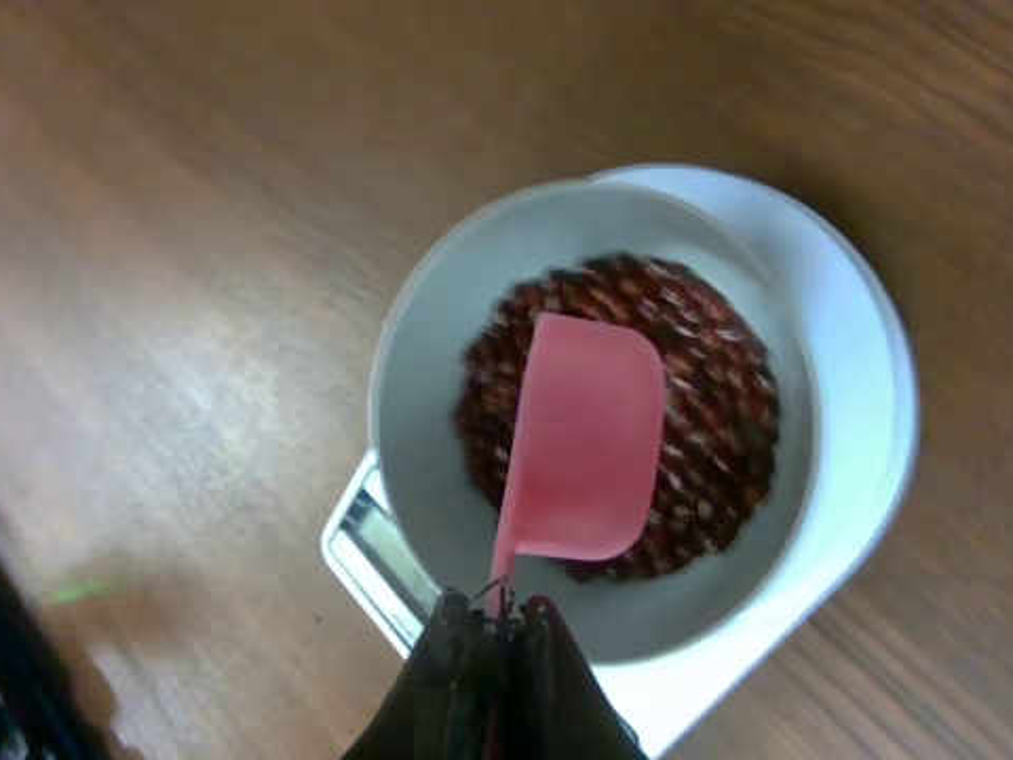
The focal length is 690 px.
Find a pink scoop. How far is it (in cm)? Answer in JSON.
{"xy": [591, 391], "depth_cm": 12.4}
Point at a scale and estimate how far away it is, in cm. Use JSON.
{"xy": [667, 687], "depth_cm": 22.2}
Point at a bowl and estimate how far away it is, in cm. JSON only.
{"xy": [564, 222], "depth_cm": 18.9}
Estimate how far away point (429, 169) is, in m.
0.298
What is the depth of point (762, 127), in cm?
23.5
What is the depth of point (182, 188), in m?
0.374
